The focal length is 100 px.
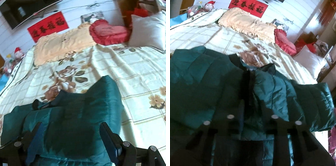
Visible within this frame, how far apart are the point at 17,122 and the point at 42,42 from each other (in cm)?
91.7

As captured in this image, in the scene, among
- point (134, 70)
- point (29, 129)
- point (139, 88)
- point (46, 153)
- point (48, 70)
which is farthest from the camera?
point (48, 70)

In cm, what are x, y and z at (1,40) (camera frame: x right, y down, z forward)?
(-109.7, -67.2, 98.6)

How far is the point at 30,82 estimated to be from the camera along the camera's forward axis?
64.3cm

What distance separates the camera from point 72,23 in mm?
1006

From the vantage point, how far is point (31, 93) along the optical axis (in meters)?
0.53

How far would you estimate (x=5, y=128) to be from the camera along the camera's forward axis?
0.997 ft

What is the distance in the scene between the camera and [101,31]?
82.4 centimetres

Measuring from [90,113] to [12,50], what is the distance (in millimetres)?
1475

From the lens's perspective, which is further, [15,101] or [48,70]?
[48,70]

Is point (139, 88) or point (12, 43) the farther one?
point (12, 43)

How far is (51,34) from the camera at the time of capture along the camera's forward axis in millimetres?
1034

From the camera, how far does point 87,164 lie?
0.18 metres

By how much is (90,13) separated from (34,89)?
0.97 meters

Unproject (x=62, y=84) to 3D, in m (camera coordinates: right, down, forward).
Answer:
(-0.096, 0.008, 0.460)

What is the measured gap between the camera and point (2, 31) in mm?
908

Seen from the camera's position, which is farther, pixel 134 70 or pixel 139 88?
pixel 134 70

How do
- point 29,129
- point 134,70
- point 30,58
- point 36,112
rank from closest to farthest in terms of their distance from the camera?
point 29,129, point 36,112, point 134,70, point 30,58

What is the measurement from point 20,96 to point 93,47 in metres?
0.67

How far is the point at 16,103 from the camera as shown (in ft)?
1.68

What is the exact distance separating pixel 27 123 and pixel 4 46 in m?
1.42

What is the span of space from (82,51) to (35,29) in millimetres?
704

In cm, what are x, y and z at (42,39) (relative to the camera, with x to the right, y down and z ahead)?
(-44.0, -51.2, 100.4)
